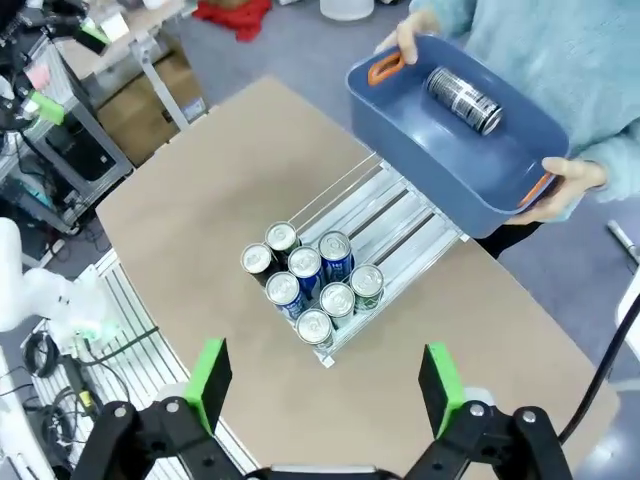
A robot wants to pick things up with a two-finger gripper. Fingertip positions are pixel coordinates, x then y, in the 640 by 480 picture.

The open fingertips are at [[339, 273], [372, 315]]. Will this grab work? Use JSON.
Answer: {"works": true}

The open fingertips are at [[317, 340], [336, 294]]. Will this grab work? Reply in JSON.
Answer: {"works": false, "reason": "too_narrow"}

